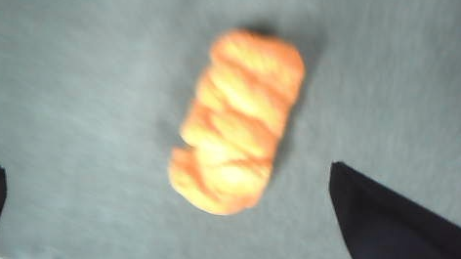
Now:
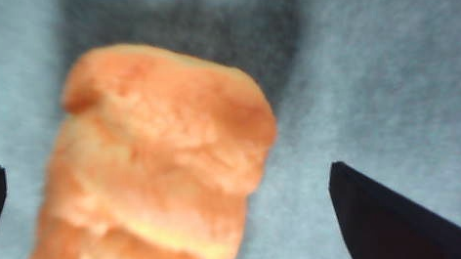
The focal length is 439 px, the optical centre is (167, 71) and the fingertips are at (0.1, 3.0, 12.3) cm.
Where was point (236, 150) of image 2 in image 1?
[286, 75]
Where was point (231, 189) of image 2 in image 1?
[282, 92]
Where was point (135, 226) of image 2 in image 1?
[238, 106]
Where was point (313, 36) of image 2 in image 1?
[331, 46]
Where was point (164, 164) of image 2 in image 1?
[253, 79]
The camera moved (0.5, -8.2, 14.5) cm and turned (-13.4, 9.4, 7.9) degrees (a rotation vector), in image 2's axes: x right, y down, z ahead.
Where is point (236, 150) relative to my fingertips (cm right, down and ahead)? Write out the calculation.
In image 1: (286, 75)
Lens distortion: small
Without the rotation = (286, 75) rotated by (13.4, -9.4, -7.9) degrees = (206, -39)
Parallax in y = -39 − 150 = -189 px
Pixels from centre = -39 − 71 = -110 px
Depth = (focal length × move down − pixels from centre × move ahead) ÷ parallax = (439 × (-8.2) − (-110) × 14.5) ÷ (-189) = (-3599.8 − (-1595)) ÷ (-189) = -2004.8 ÷ (-189) = 10.6 cm
Right of the camera = (x − centre x) × depth ÷ focal length = (236 − 167) × 10.6 ÷ 439 = 1.7 cm
Down from the camera = (y − centre y) × depth ÷ focal length = (150 − 71) × 10.6 ÷ 439 = 1.9 cm
From the fingertips = (right, down, depth) − fingertips = (1.7, 1.9, 10.6) − (0.1, 3.0, 12.3) = (1.6, -1.1, -1.7) cm
Is that point where the fingertips would close? maybe
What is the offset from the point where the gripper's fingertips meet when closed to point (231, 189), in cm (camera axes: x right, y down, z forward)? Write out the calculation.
In image 1: (282, 92)
Lens distortion: small
Without the rotation = (282, 92) rotated by (13.4, -9.4, -7.9) degrees = (204, -22)
Parallax in y = -22 − 189 = -211 px
Pixels from centre = -22 − 71 = -93 px
Depth = (focal length × move down − pixels from centre × move ahead) ÷ parallax = (439 × (-8.2) − (-93) × 14.5) ÷ (-211) = (-3599.8 − (-1348.5)) ÷ (-211) = -2251.3 ÷ (-211) = 10.7 cm
Right of the camera = (x − centre x) × depth ÷ focal length = (231 − 167) × 10.7 ÷ 439 = 1.6 cm
Down from the camera = (y − centre y) × depth ÷ focal length = (189 − 71) × 10.7 ÷ 439 = 2.9 cm
From the fingertips = (right, down, depth) − fingertips = (1.6, 2.9, 10.7) − (0.1, 3.0, 12.3) = (1.5, -0.1, -1.6) cm
Is that point where the fingertips would close? yes
